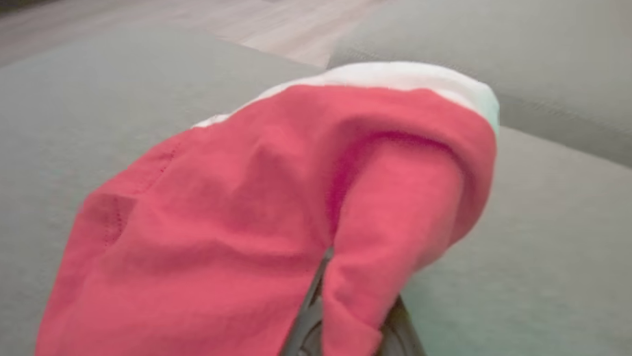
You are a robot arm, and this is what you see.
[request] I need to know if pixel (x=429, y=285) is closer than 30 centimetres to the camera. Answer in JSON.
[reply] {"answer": true}
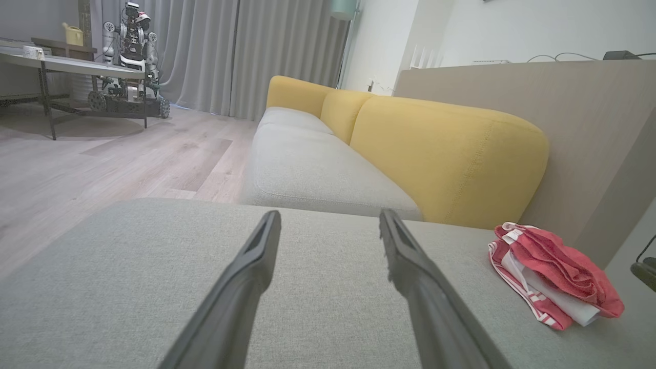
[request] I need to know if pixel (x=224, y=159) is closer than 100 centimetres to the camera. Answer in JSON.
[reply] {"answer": false}
